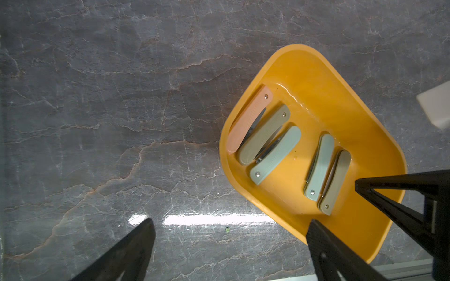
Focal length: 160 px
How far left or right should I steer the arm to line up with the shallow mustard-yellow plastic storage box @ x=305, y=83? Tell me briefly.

From here, 10.5 cm right.

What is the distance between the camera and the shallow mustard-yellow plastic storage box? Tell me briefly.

It's roughly 21.2 cm from the lens.

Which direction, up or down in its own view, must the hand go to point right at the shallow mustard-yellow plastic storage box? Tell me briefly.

Up, in its own frame.

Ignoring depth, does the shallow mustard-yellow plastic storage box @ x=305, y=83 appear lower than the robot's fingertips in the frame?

No.

